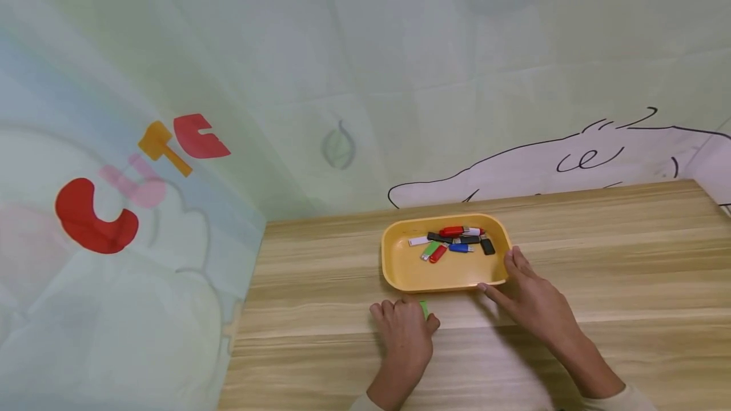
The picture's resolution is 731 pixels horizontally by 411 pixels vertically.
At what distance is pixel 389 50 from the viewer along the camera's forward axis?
376 millimetres

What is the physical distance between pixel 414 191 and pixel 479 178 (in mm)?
143

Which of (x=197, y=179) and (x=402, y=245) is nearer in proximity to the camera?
(x=197, y=179)

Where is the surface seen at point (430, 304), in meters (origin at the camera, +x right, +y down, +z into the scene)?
(0.104, 0.209, 0.534)

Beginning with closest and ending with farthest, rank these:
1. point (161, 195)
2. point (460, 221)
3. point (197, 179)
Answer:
point (161, 195) < point (197, 179) < point (460, 221)

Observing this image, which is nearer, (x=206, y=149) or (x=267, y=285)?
(x=206, y=149)

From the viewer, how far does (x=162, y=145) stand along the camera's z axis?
0.437 m

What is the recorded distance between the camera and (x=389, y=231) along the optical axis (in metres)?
0.611

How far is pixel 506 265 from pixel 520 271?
0.028m

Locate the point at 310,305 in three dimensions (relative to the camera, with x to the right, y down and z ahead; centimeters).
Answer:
(-13.7, 22.8, 57.8)

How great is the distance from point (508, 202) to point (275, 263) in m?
0.565

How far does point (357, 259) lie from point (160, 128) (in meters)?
0.437

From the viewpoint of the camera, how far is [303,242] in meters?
0.666

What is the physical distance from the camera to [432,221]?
616 millimetres

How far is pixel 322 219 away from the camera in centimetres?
70.1

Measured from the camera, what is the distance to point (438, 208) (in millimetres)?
672

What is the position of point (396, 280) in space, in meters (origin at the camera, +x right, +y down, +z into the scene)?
(0.041, 0.167, 0.564)

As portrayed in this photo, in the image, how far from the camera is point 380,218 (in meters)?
0.677

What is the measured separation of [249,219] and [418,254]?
38.5 cm

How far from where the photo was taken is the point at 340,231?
67.1cm

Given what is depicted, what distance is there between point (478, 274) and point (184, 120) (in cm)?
60.6

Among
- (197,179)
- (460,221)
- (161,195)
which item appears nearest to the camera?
(161,195)

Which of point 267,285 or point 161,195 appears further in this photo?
point 267,285
